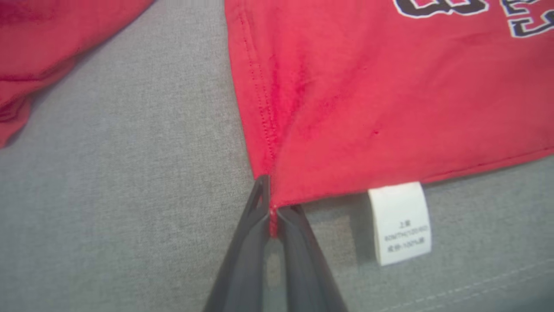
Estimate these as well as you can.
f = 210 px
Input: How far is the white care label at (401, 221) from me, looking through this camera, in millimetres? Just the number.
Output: 86
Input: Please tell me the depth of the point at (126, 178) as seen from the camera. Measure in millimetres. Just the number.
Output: 117
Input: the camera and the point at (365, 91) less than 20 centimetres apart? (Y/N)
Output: Y
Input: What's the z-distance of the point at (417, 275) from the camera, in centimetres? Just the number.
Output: 9.9
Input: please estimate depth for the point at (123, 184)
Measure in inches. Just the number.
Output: 4.5
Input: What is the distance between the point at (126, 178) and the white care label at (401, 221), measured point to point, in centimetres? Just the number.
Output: 13.7
